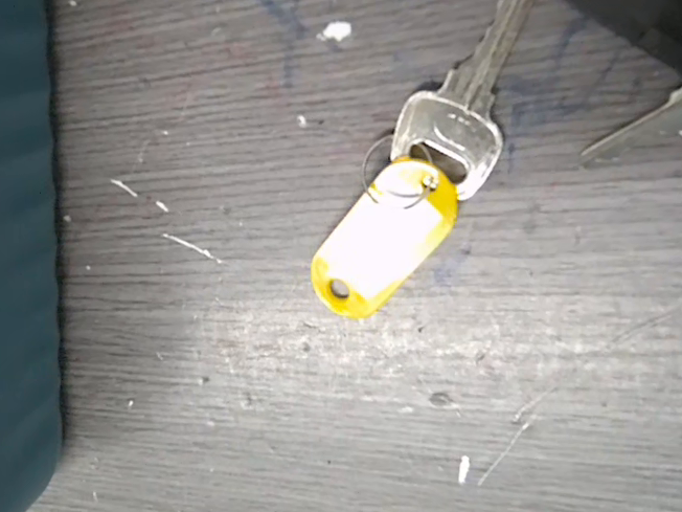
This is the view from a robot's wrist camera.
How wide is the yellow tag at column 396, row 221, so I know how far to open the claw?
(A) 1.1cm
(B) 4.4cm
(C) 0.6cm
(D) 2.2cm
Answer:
(D) 2.2cm
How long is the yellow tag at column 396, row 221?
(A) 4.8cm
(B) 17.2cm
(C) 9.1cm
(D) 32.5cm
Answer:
(A) 4.8cm
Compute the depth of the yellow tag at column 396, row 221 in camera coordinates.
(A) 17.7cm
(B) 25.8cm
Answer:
(A) 17.7cm
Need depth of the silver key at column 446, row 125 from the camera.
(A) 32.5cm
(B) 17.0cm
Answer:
(B) 17.0cm
